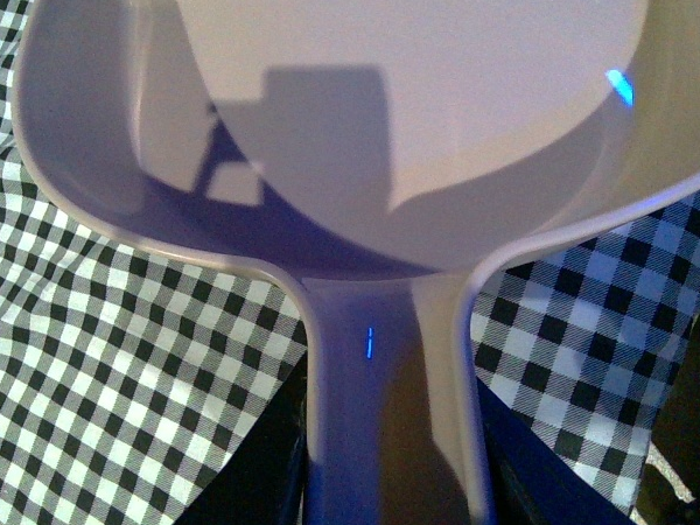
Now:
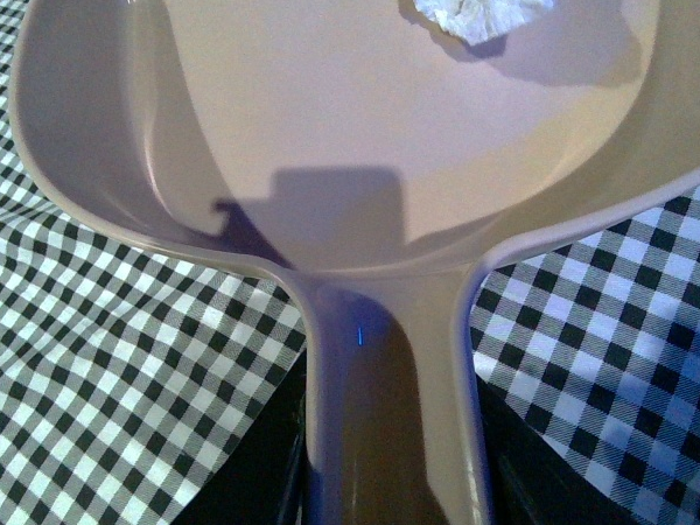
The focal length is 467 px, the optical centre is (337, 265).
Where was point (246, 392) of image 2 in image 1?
[208, 325]
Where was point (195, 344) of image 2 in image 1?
[149, 284]
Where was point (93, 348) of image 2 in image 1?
[47, 303]
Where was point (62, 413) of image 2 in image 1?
[32, 371]
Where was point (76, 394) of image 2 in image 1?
[42, 351]
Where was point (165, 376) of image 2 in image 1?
[125, 320]
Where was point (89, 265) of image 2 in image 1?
[25, 217]
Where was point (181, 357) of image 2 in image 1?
[137, 299]
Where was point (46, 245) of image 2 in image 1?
out of view
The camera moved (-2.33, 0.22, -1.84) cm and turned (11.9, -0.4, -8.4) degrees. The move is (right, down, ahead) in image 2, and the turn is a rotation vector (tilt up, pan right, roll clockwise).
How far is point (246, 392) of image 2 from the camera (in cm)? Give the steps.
In image 1: (208, 325)
Lens distortion: small
With the camera's turn undone = (208, 325) rotated by (-11.9, 0.4, 8.4) degrees = (191, 407)
Disparity in x = 191 - 246 = -55 px
Pixels from centre = 191 - 337 = -146 px
Depth = (focal length × move right - pixels from centre × move ahead) / disparity = (467 × (-2.33) - (-146) × (-1.84)) / (-55) = (-1088.11 - 268.64) / (-55) = -1356.75 / (-55) = 24.7 cm
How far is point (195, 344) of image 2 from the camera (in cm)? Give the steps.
In image 1: (149, 284)
Lens distortion: small
With the camera's turn undone = (149, 284) rotated by (-11.9, 0.4, 8.4) degrees = (140, 354)
Disparity in x = 140 - 195 = -55 px
Pixels from centre = 140 - 337 = -197 px
Depth = (focal length × move right - pixels from centre × move ahead) / disparity = (467 × (-2.33) - (-197) × (-1.84)) / (-55) = (-1088.11 - 362.48) / (-55) = -1450.59 / (-55) = 26.4 cm
